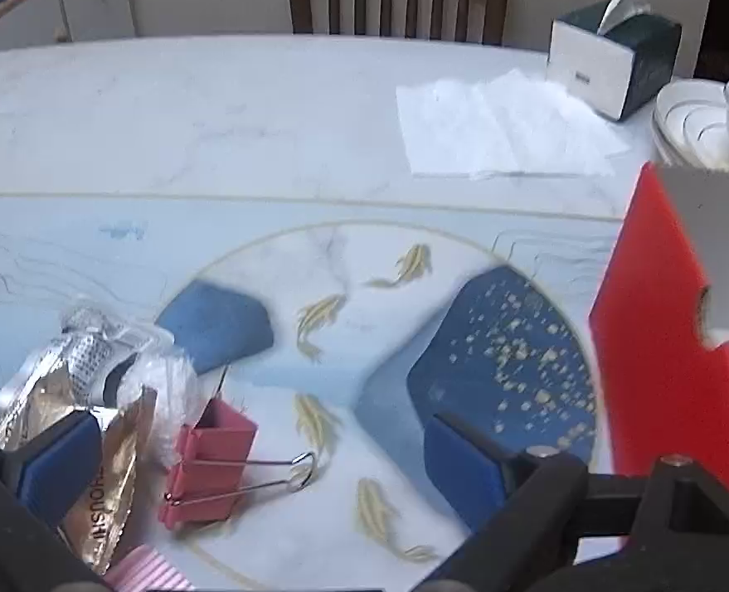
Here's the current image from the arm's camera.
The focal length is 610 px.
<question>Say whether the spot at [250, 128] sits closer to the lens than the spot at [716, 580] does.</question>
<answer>No</answer>
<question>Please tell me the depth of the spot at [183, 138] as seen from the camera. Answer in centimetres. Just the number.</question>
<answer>48.3</answer>
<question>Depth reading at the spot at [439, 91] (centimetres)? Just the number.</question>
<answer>53.7</answer>
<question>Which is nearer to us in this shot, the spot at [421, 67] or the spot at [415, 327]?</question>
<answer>spot at [415, 327]</answer>
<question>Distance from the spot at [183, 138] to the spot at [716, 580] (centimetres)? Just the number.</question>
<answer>49.4</answer>
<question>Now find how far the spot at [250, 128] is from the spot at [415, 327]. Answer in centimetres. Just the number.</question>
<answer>24.9</answer>
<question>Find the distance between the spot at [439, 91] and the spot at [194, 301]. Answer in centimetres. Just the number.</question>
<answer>31.3</answer>
